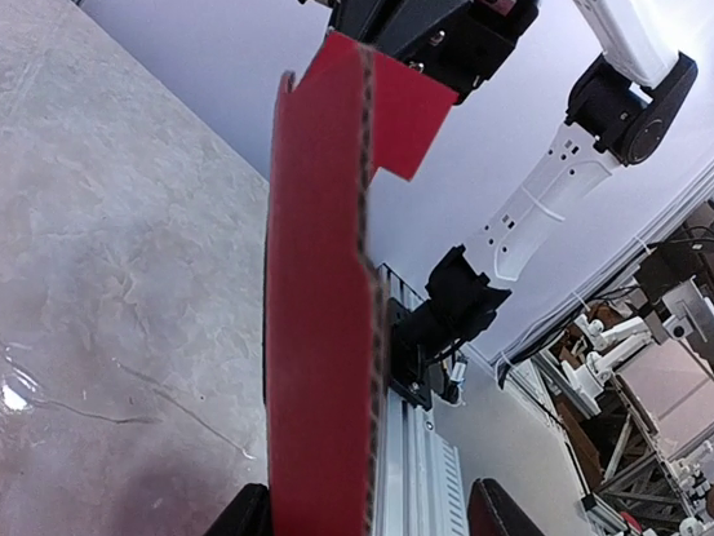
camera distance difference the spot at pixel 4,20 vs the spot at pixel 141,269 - 4.8 centimetres
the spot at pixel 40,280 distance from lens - 23.4 centimetres
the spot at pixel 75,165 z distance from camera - 32.9 centimetres
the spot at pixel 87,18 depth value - 54.7 centimetres
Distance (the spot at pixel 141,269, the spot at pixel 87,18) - 51.8 centimetres
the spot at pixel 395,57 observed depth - 14.0 centimetres
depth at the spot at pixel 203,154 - 53.8 centimetres
